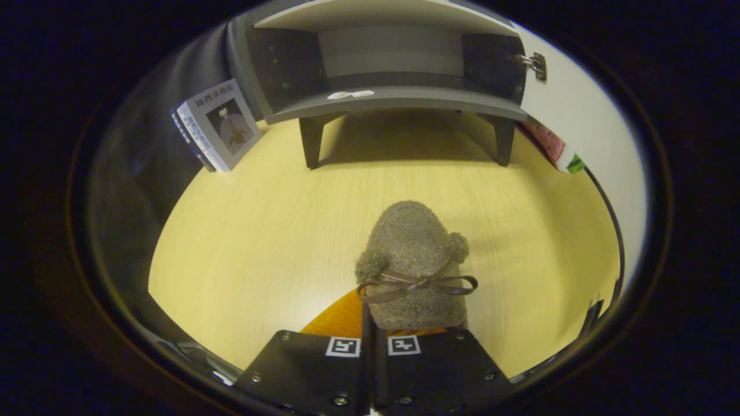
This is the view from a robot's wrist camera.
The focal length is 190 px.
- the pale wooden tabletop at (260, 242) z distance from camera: 8.3 in.
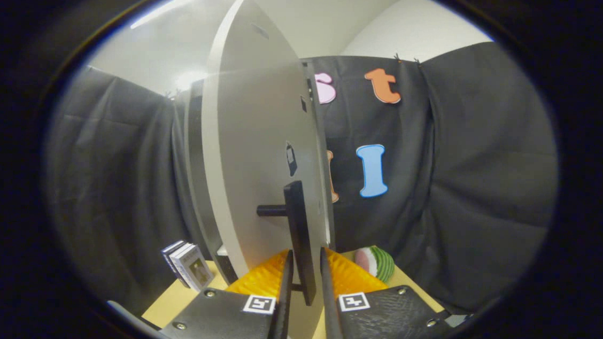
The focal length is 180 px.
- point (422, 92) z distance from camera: 28.4 in.
